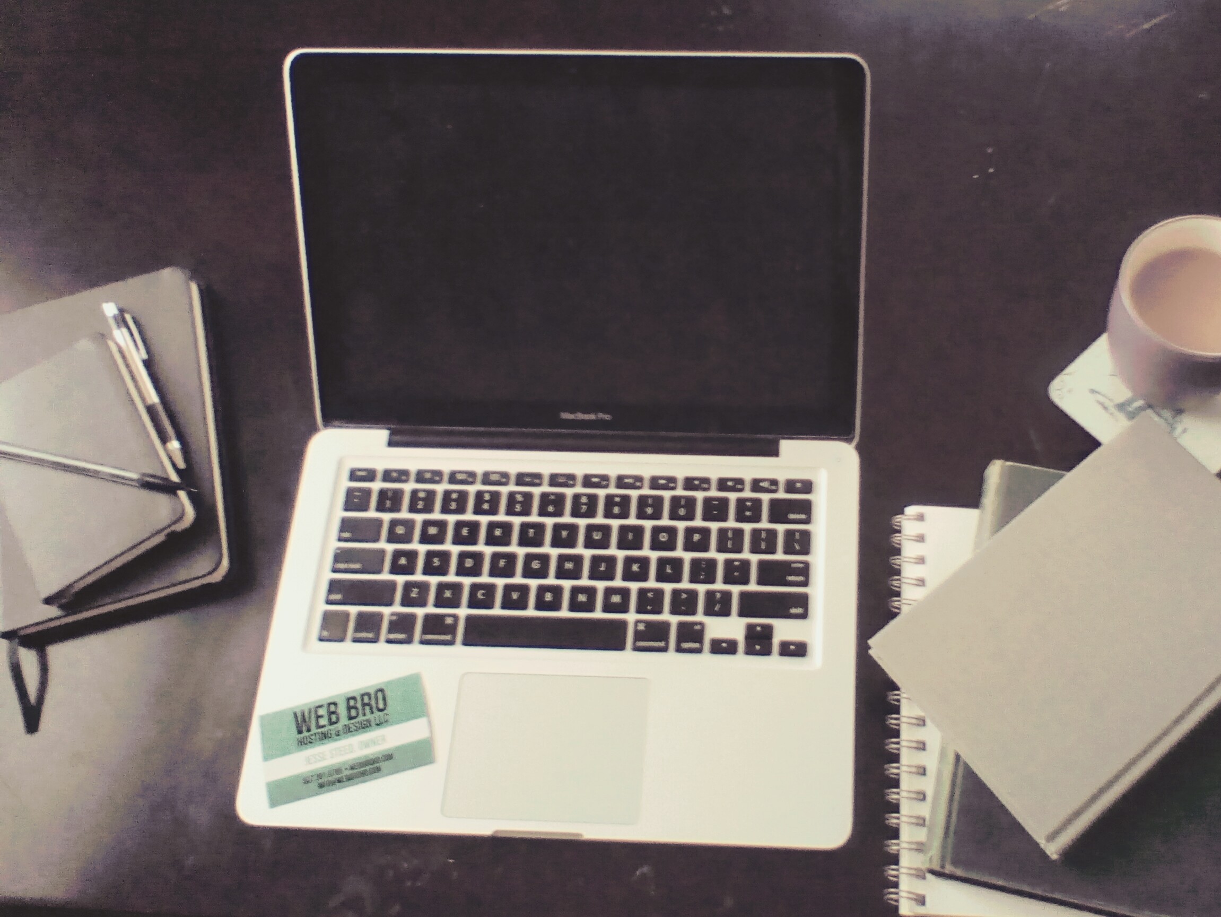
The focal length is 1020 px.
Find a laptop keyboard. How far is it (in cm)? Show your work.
Pixel: (572, 562)
Edges: (330, 558), (813, 565)
Span in pixels = √((813 - 330)² + (565 - 558)²) = 483 px
Real span ≈ 27.1 cm
Depth = focal length × real span / span in pixels = 1020 × 27.1 / 483 = 57.2 cm
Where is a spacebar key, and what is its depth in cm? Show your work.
Pixel: (544, 633)
Edges: (463, 629), (627, 635)
Span in pixels = √((627 - 463)² + (635 - 629)²) = 164 px
Real span ≈ 9.0 cm
Depth = focal length × real span / span in pixels = 1020 × 9.0 / 164 = 56.0 cm
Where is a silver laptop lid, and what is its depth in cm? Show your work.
Pixel: (583, 241)
Edges: (299, 221), (861, 256)
Span in pixels = √((861 - 299)² + (256 - 221)²) = 563 px
Real span ≈ 31.6 cm
Depth = focal length × real span / span in pixels = 1020 × 31.6 / 563 = 57.3 cm
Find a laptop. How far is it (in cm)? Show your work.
Pixel: (573, 447)
Edges: (548, 832), (597, 56)
Span in pixels = √((597 - 548)² + (832 - 56)²) = 778 px
Real span ≈ 43.2 cm
Depth = focal length × real span / span in pixels = 1020 × 43.2 / 778 = 56.6 cm
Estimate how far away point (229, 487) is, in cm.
61.0
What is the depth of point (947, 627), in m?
0.501
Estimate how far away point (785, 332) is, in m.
0.566
